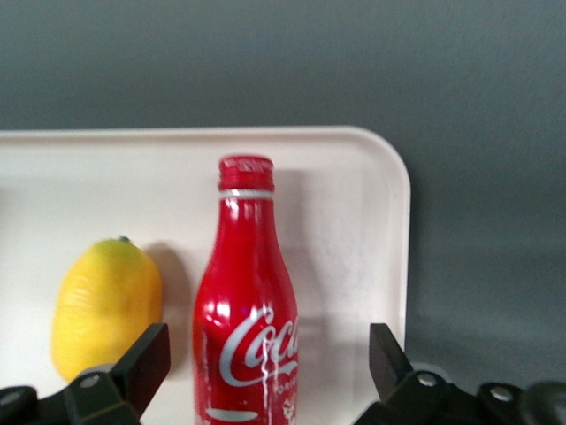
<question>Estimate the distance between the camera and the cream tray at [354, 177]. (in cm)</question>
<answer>19.5</answer>
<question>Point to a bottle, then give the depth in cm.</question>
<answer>[248, 319], 14.8 cm</answer>
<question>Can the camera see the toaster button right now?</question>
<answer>No</answer>
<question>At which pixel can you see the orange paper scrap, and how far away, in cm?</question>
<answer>No orange paper scrap in view</answer>
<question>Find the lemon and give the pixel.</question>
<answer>[105, 305]</answer>
